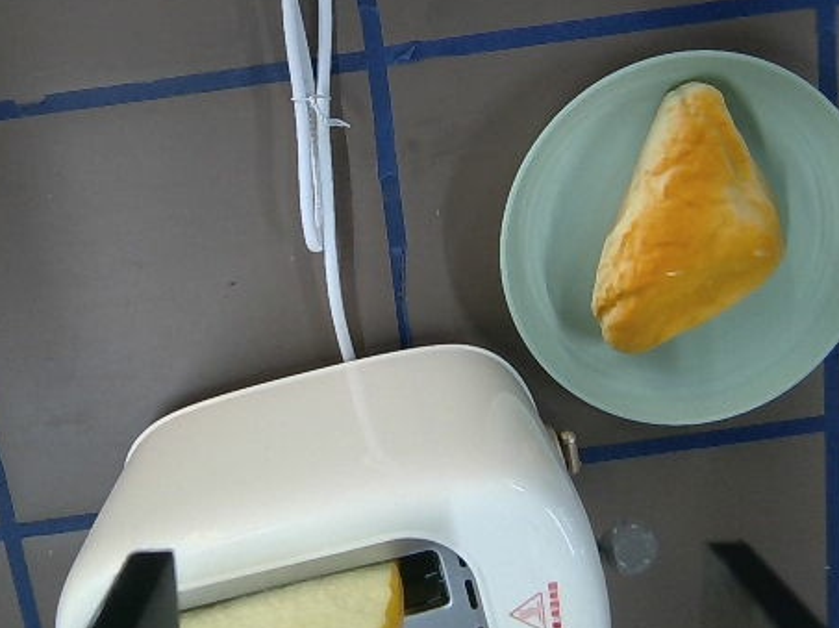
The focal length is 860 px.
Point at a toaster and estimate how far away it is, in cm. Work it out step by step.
Location: (415, 458)
Endpoints: (95, 521), (588, 521)
Span in pixels = 588 - 95 = 493 px
Physical span ≈ 21.3 cm
Depth = focal length · physical span / span in pixels = 860 · 21.3 / 493 = 37.2 cm
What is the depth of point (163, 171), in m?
0.460
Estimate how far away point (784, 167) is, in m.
0.462
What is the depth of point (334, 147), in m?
0.459
